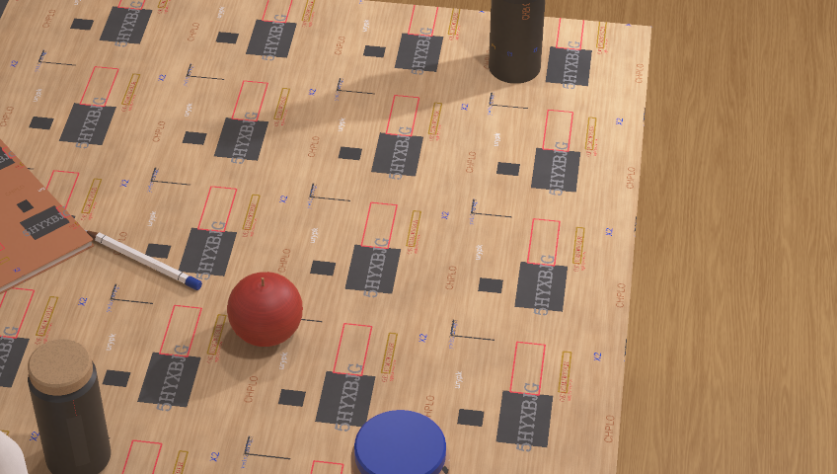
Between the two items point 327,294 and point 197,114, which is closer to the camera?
point 327,294

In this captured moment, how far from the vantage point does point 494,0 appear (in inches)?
81.38

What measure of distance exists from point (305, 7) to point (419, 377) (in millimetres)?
586

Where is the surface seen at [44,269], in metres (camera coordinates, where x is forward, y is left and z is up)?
(1.924, 0.384, -0.033)

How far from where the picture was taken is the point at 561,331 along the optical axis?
186.9 cm

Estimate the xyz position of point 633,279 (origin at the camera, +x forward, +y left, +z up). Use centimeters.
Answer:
(296.9, -34.0, -6.8)

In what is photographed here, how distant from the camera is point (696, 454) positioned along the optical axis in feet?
8.948

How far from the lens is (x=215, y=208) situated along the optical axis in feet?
6.521

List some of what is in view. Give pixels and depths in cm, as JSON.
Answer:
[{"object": "jar", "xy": [68, 408], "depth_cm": 165.6}]

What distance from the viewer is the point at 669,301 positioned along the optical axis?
2937mm

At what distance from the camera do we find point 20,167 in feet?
6.615

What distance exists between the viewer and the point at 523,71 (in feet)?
6.951

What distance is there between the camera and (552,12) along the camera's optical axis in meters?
3.434

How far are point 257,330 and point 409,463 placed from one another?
0.961 feet

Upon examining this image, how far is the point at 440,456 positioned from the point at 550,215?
18.31 inches

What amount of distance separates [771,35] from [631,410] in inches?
36.53

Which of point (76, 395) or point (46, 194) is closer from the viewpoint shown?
point (76, 395)

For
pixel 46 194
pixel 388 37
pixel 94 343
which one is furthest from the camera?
pixel 388 37
